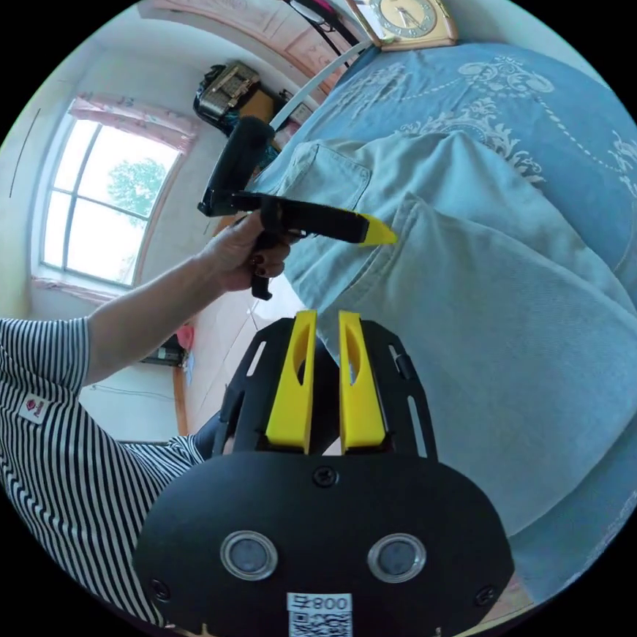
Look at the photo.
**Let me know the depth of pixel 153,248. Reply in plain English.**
304.2 centimeters, roughly.

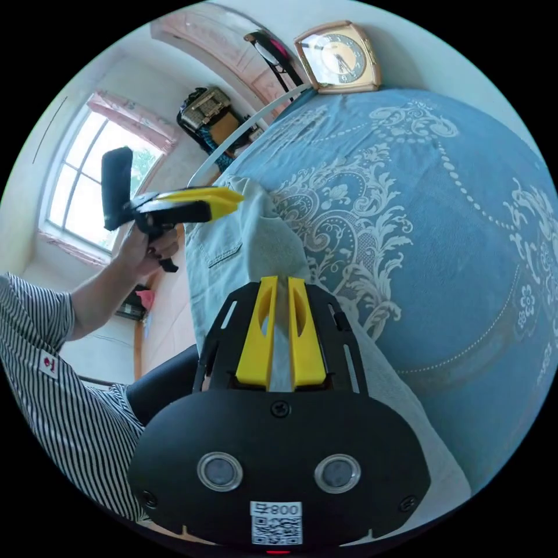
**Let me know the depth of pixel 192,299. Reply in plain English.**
46.1 centimeters, roughly.

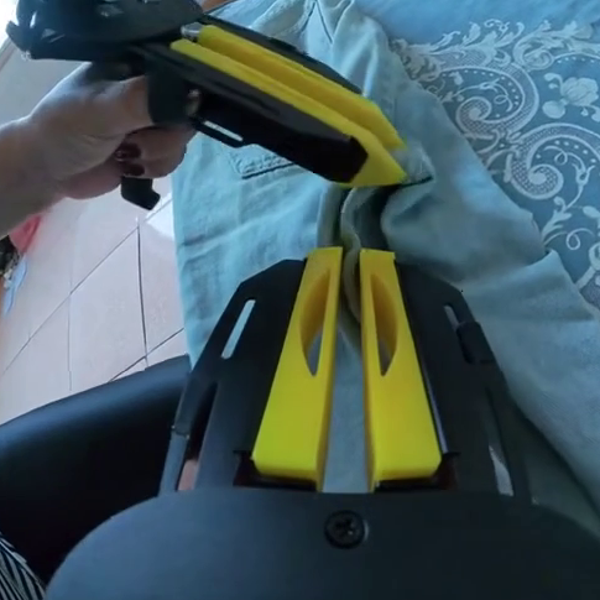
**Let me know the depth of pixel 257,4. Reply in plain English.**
65.1 centimeters, roughly.

